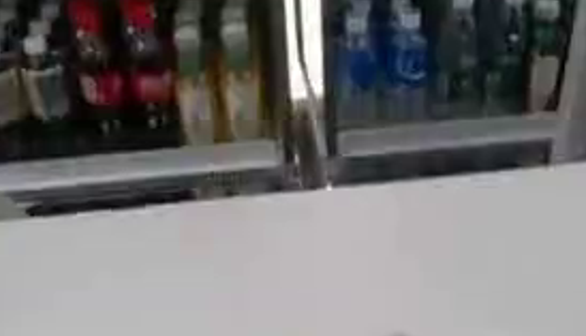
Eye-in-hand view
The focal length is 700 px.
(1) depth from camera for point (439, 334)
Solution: around 24.3 centimetres
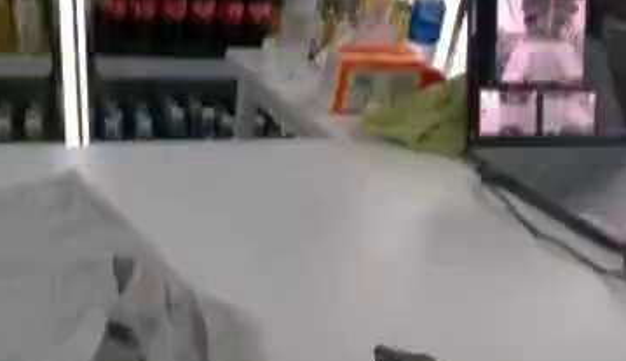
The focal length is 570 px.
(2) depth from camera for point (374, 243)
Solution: around 53.9 centimetres
